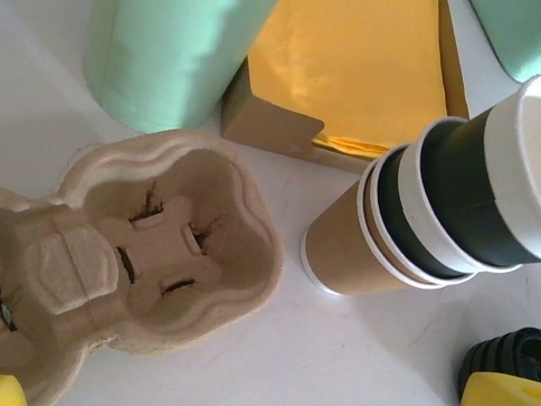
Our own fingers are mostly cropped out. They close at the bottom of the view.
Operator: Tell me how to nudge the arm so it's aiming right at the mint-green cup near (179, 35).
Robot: left by 0.03 meters; up by 0.07 meters
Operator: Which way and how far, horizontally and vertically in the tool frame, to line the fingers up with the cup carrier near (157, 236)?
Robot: left by 0.05 meters; down by 0.04 meters
